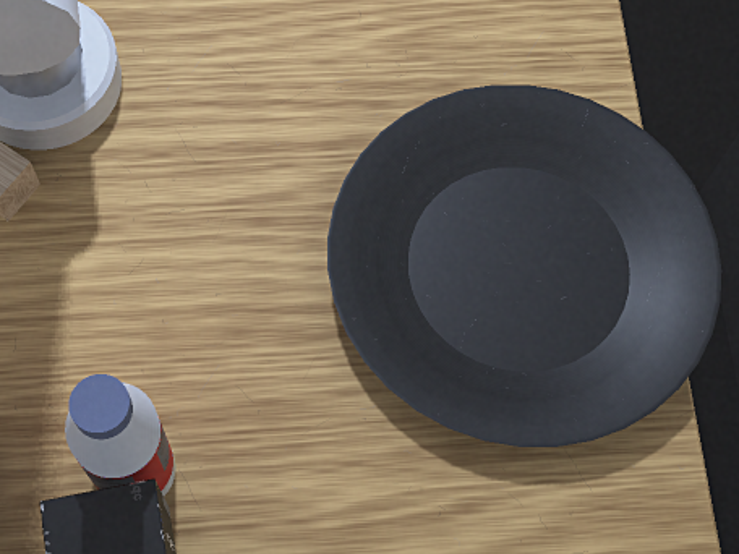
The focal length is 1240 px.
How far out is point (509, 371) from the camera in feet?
2.516

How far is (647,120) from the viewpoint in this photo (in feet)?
5.897

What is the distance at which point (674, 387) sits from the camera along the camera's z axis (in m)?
0.749

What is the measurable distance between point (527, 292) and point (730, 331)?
962 millimetres

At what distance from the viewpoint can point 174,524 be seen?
726 mm

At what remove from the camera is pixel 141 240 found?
792 mm

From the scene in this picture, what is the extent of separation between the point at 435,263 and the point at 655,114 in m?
1.100

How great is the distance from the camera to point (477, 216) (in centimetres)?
80.6

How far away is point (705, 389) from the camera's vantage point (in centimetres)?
164.9

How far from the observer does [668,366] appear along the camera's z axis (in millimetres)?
758

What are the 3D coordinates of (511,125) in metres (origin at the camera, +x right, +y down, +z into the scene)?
(0.094, -0.100, 0.822)

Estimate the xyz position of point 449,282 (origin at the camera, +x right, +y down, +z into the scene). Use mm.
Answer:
(51, 3, 788)

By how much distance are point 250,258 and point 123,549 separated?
0.220m

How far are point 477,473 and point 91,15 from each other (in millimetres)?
390
